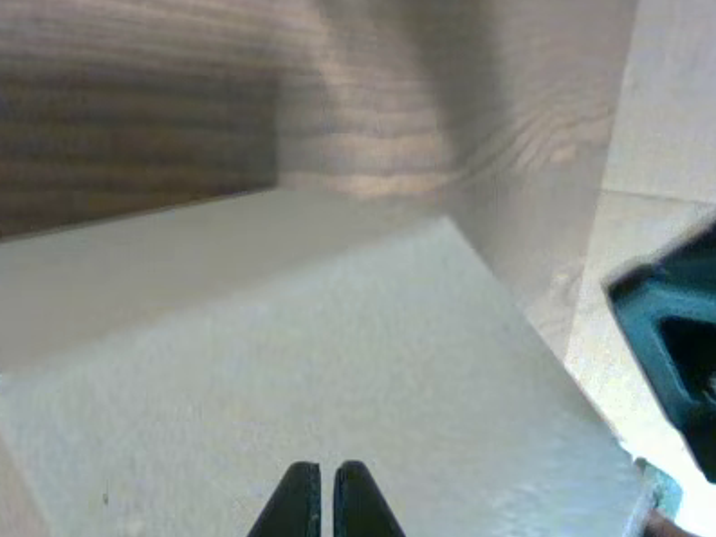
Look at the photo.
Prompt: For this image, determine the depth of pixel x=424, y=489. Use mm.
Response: It's roughly 170 millimetres from the lens.

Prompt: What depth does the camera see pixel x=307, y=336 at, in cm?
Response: That's 17.5 centimetres.

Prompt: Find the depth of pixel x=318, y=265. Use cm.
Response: The camera is 19.5 centimetres from pixel x=318, y=265.

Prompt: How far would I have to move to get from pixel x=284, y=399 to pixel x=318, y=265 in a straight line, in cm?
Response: Straight line: 5.3 centimetres.

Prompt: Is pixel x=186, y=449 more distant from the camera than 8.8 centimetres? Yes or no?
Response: yes

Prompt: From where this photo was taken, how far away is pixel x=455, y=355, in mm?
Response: I'd say 213 millimetres.

